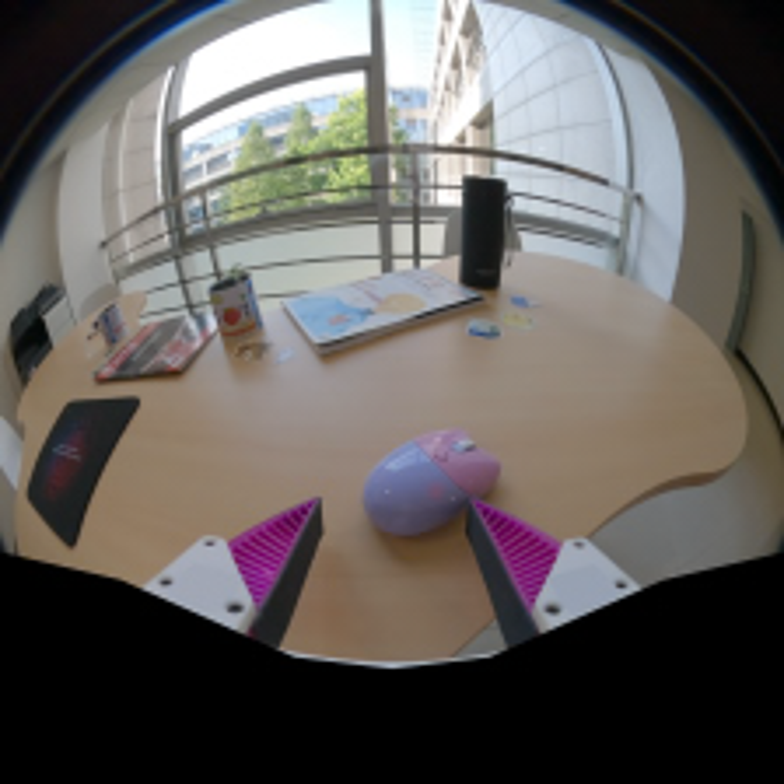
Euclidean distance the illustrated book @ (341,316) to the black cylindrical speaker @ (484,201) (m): 0.309
